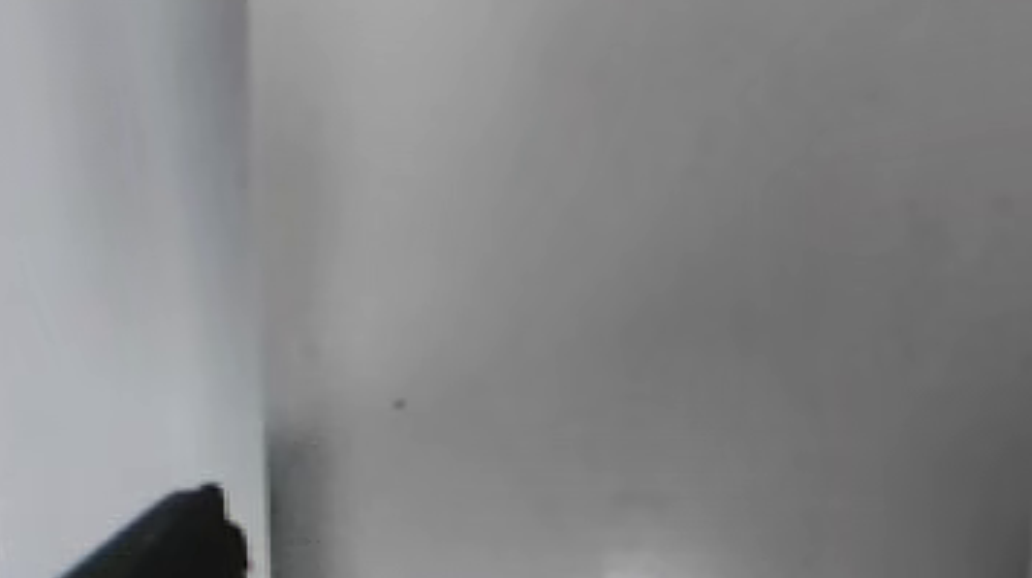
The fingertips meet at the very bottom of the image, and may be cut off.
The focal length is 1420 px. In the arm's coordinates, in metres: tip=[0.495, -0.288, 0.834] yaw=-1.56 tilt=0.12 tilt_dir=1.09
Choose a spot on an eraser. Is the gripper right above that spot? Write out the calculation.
Eraser: pixel (652, 387)
Spot straight below the gripper: (658, 574)
Error right in the image ≈ 0.000 m
Error up in the image ≈ 0.020 m
Image right, in the arm's axes = (cos(yaw), sin(yaw)) = (cos(-1.56), sin(-1.56)) = (0.011, -1.000)
Image up, in the arm's axes = (-sin(yaw), cos(yaw)) = (1.000, 0.011)
Move = error right × image right + error up × image up = 0.000 × (0.011, -1.000) + 0.020 × (1.000, 0.011) = (0.020, 0.000) m
Target = tip + move = (0.495, -0.288) + (0.020, 0.000) = (0.515, -0.288) m
Distance to move = √(0.020² + 0.000²) = 0.02000 m
Lined up (within 0.02 m)? 0.02000 ≥ 0.02, so no
